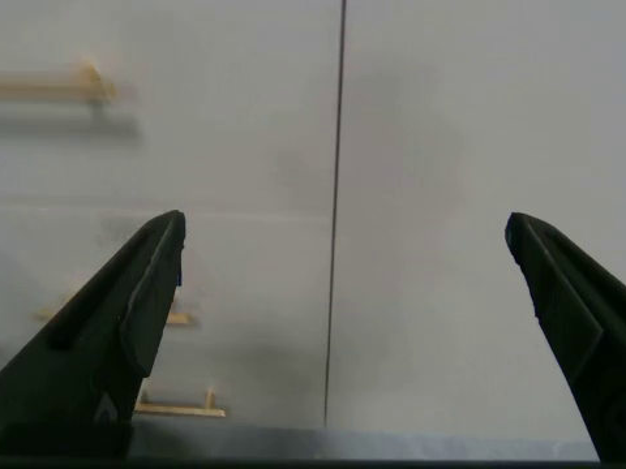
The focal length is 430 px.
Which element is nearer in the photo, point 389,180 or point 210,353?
point 389,180

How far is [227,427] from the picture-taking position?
74.7 centimetres

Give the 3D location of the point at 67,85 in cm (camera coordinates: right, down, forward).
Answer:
(-15.4, -9.4, 26.6)

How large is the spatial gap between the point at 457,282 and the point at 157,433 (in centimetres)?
60.4

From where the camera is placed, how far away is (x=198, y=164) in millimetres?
338

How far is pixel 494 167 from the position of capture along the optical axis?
33.9 centimetres

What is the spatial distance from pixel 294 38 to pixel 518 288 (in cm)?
34.7

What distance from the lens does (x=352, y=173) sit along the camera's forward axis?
34.5 cm

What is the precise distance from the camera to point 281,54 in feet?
0.899

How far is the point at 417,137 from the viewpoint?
32.0cm

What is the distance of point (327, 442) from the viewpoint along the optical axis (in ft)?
2.417

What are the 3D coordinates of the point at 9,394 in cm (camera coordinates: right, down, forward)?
(-4.7, 2.5, 6.6)

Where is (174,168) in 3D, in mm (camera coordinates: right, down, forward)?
(-111, -53, 341)

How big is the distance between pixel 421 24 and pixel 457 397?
56.7cm

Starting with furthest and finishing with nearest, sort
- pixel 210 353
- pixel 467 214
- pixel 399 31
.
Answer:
pixel 210 353 > pixel 467 214 > pixel 399 31

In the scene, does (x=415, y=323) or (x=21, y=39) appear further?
(x=415, y=323)

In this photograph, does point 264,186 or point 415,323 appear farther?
point 415,323

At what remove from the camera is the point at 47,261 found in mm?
422

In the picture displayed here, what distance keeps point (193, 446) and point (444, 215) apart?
0.622m

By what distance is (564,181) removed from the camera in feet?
1.141

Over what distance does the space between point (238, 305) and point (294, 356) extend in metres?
0.129

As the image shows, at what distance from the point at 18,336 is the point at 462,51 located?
0.584 metres

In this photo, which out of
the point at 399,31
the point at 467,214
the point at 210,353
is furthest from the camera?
the point at 210,353
